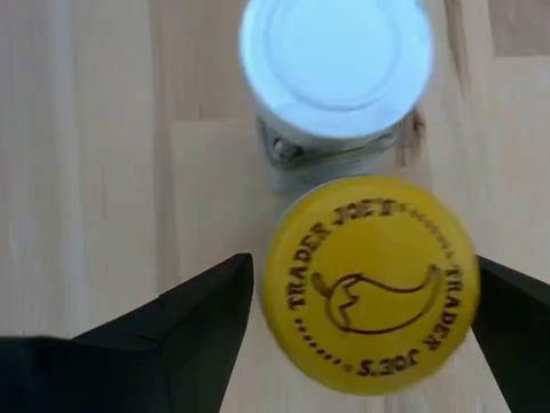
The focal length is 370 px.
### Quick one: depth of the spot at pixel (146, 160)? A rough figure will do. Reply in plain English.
Roughly 8 inches.

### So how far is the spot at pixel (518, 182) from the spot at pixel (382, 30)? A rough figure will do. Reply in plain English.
About 6 inches apart.

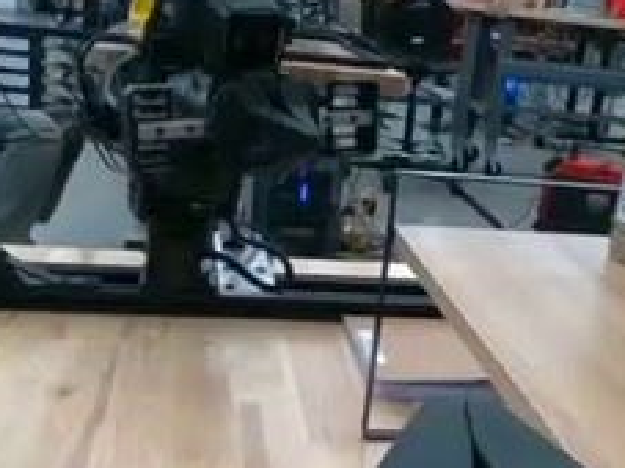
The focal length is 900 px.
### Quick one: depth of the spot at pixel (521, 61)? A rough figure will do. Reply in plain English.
Roughly 177 inches.

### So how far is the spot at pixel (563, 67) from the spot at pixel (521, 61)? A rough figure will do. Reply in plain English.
About 8 inches apart.

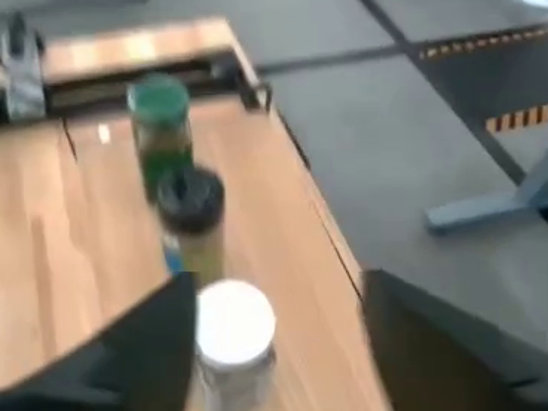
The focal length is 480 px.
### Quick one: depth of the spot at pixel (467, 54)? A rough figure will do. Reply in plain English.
Roughly 83 inches.

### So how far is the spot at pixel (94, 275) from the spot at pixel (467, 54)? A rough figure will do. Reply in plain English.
About 79 inches apart.

